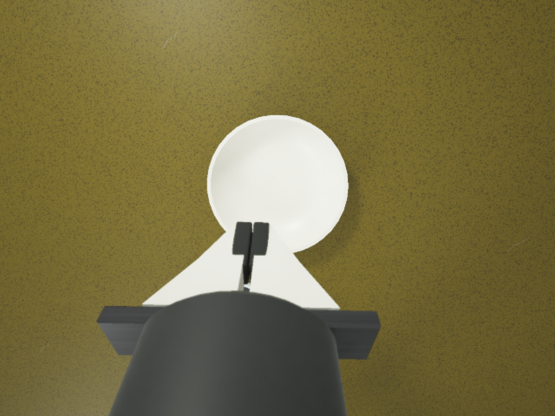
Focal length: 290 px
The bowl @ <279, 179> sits 270 mm from the camera.
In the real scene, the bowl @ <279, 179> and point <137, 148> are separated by 138 mm, point to point.
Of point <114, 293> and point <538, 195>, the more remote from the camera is point <114, 293>.
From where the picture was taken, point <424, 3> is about 232 mm away.
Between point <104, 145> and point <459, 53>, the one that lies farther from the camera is point <104, 145>.
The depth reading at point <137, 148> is 275 mm.
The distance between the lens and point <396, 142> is 260 mm.
